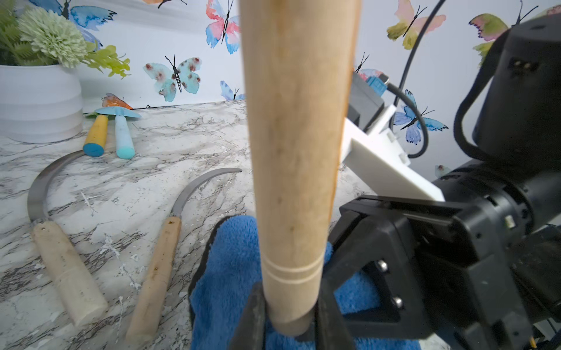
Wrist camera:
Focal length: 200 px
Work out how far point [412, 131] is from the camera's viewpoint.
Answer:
~549mm
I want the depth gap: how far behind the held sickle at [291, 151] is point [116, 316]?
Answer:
~153mm
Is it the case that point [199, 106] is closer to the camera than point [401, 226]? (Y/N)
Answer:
N
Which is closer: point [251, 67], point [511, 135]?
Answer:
Point [251, 67]
